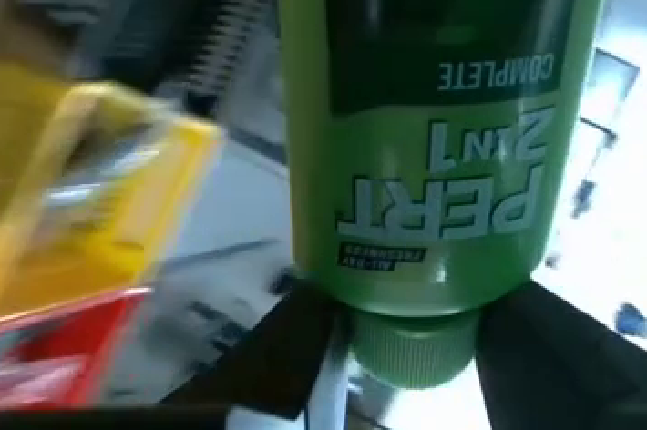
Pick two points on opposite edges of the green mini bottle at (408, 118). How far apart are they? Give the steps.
Actual span ≈ 3.7 cm
Opposite edges: (288, 118), (576, 118)
Span in pixels = 576 - 288 = 288 px
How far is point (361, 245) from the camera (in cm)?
8.0
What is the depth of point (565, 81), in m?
0.071
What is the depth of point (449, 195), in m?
0.074
